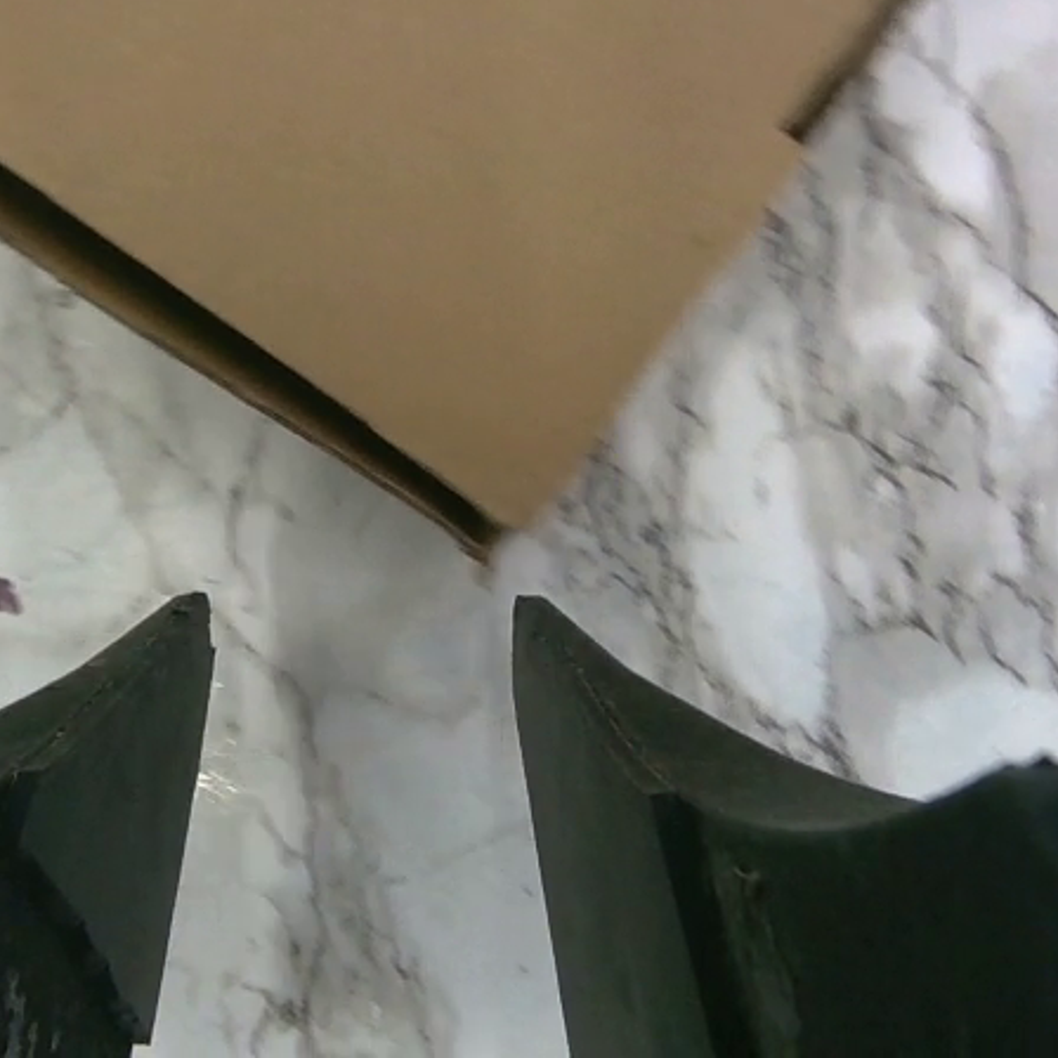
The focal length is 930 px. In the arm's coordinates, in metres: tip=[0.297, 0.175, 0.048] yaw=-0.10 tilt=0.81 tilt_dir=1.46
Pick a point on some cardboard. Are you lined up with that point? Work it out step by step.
Cardboard: at (442, 166)
Where the gripper would land if lowered vertically: (365, 586)
Gap right in the picture: about 0.013 m
Gap up in the picture: about 0.063 m
Picture right, in the arm's axes = (cos(yaw), sin(yaw)) = (cos(-0.10), sin(-0.10)) = (0.995, -0.100)
Picture up, in the arm's axes = (-sin(yaw), cos(yaw)) = (0.100, 0.995)
Move = gap right * picture right + gap up * picture up = 0.013 * (0.995, -0.100) + 0.063 * (0.100, 0.995) = (0.019, 0.061) m
Target = tip + move = (0.297, 0.175) + (0.019, 0.061) = (0.316, 0.236) m
Length of the move = sqrt(0.019^2 + 0.061^2) = 0.064 m
Lined up (within 0.02 m)? 0.064 >= 0.02, so no
